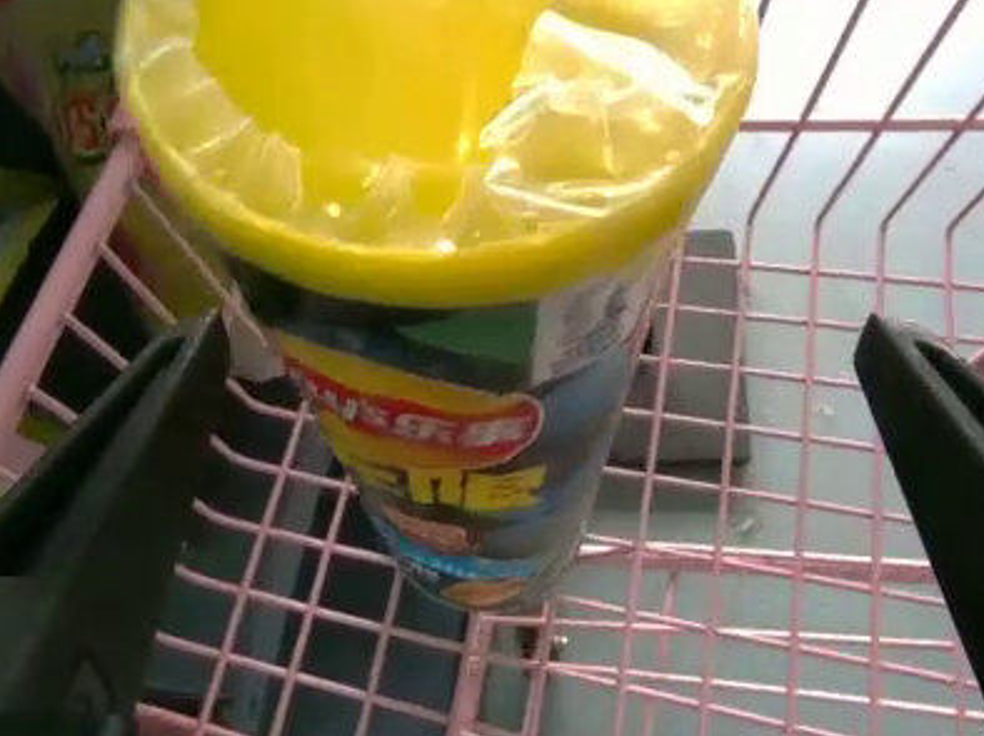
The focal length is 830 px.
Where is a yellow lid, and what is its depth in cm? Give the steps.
Pixel: (438, 93)
Endpoints: (133, 112), (740, 112)
Size in the image = 740 - 133 = 607 px
Physical size ≈ 6.2 cm
Distance from the camera = focal length * physical size / size in the image = 830 * 6.2 / 607 = 8.5 cm
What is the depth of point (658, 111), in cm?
8.4
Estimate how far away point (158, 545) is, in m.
0.096
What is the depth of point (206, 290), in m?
0.372
